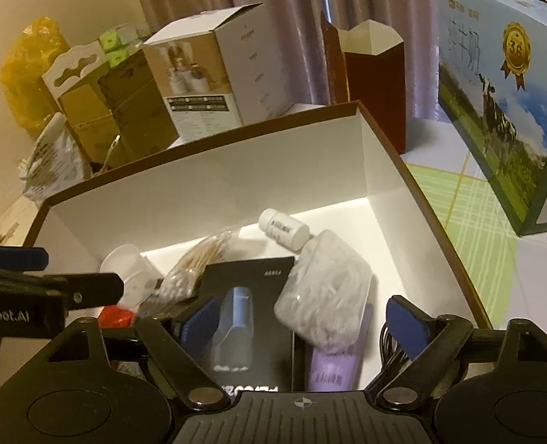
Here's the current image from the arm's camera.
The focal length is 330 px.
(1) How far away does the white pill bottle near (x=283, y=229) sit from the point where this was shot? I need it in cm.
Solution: 31.4 cm
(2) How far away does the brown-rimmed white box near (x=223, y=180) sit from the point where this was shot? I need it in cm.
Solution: 31.5 cm
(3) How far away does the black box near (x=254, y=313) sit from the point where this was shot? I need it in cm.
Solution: 23.9 cm
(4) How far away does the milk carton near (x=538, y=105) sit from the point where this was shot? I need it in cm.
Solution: 18.7 cm
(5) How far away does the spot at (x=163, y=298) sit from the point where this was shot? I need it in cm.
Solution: 29.6 cm
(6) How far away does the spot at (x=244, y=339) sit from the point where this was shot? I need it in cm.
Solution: 22.6 cm
